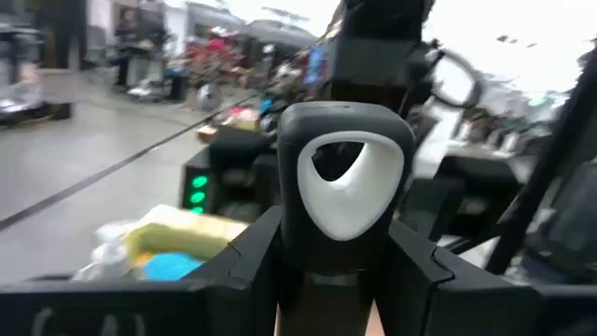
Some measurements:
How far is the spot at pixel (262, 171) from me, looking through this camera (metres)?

0.183 metres

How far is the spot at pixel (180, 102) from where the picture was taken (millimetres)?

5301 millimetres

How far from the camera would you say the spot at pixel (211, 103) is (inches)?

205.2 inches

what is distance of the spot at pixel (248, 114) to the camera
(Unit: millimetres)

1912 millimetres

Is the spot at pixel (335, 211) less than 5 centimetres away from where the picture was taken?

no

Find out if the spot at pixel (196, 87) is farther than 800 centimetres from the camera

no

